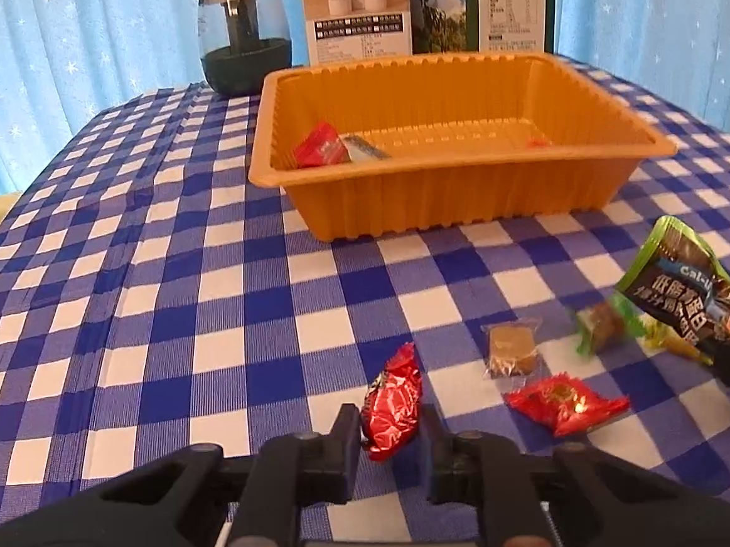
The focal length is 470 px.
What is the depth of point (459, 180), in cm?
26.7
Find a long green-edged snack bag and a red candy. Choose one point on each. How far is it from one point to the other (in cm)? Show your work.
Long green-edged snack bag: pixel (678, 281), depth ≈ 17.2 cm
Red candy: pixel (395, 392), depth ≈ 15.1 cm
Offset across the image ≈ 12.6 cm
Depth offset = 17.2 - 15.1 = 2.1 cm
Distance = √(offset across the image² + depth offset²) = √(12.6² + 2.1²) = 12.8 cm
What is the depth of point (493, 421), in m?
0.195
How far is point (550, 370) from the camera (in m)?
0.213
